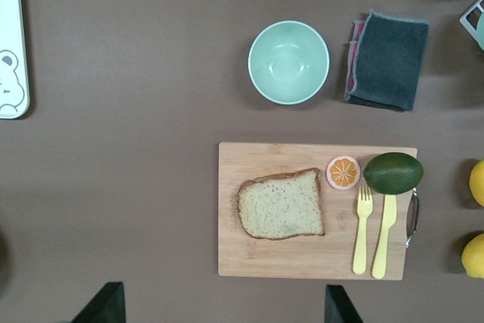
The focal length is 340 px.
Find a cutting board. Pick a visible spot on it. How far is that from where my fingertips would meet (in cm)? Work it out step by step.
Where the fingertips would meet: at (227, 293), depth: about 16.4 cm
Cutting board: at (312, 257), depth: about 60.1 cm
Forward = object depth - fingertip depth = 60.1 - 16.4 = 43.7 cm
Right of the fingertips: about 11.9 cm
Down from the fingertips: about 9.7 cm
Total distance = sqrt(forward^2 + right^2 + down^2) = sqrt(43.7^2 + 11.9^2 + 9.7^2) = 46.3 cm
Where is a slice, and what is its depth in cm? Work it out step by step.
Position in the image: (278, 207)
Opposite edges: (237, 210), (320, 201)
Size in the image = sqrt((320 - 237)^2 + (210 - 201)^2) = 83 px
Physical size: about 13.9 cm
Distance from the camera = focal length * physical size / size in the image = 340 * 13.9 / 83 = 56.9 cm
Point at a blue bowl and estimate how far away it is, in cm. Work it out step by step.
Position in the image: (288, 57)
Opposite edges: (288, 20), (288, 103)
Size in the image = 103 - 20 = 83 px
Physical size: about 12.0 cm
Distance from the camera = focal length * physical size / size in the image = 340 * 12.0 / 83 = 49.2 cm
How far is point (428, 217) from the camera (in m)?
0.590
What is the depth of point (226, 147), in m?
0.570
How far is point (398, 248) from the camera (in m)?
0.593
